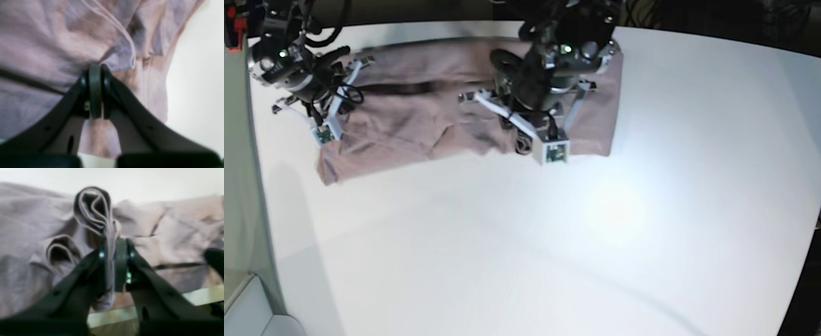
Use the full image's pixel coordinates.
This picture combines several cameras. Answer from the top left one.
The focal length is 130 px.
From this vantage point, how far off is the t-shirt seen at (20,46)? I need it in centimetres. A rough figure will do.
Maybe 10 centimetres.
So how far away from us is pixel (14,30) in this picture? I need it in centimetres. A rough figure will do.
It's 10 centimetres away.
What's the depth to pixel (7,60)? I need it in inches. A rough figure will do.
It's 4 inches away.
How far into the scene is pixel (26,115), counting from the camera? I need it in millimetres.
It's 115 millimetres away.
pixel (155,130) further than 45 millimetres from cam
yes
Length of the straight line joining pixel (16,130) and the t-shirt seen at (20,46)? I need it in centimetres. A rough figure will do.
It's about 8 centimetres.
